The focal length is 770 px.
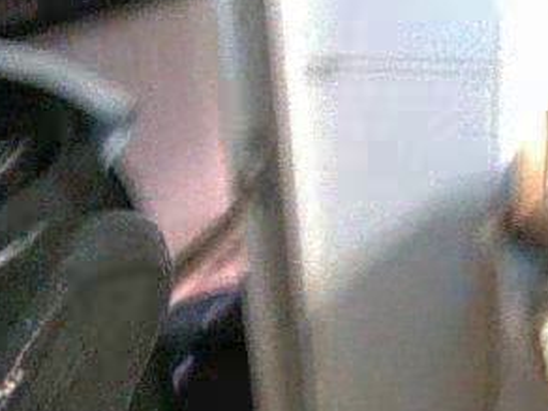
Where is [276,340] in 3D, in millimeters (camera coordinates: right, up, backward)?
(4, -112, -646)

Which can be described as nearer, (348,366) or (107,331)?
(107,331)

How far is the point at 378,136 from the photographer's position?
1.787 ft

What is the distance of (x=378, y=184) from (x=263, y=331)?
0.549ft

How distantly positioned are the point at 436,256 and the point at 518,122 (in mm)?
121

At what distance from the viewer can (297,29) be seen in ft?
1.693

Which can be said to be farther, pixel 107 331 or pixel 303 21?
pixel 303 21

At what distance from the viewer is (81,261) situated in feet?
0.265

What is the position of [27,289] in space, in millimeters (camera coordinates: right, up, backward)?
(-23, -8, -76)

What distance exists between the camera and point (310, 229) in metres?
0.591

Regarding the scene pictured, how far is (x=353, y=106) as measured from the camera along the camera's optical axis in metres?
0.542

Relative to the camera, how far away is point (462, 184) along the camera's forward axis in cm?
53.1

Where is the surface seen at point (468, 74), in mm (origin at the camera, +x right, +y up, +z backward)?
(130, 88, -499)

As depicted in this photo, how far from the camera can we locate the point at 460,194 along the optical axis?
1.754 ft

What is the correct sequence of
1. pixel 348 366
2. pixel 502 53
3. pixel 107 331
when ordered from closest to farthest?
pixel 107 331 < pixel 502 53 < pixel 348 366

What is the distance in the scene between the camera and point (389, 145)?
54.5 cm

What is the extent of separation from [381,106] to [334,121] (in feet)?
0.123

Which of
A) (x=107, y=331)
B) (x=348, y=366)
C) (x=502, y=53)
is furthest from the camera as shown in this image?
(x=348, y=366)

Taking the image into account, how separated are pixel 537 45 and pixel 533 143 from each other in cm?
6.8

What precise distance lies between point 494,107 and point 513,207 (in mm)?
72

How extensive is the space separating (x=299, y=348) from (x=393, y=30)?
0.283m

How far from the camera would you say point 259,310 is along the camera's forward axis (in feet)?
2.076
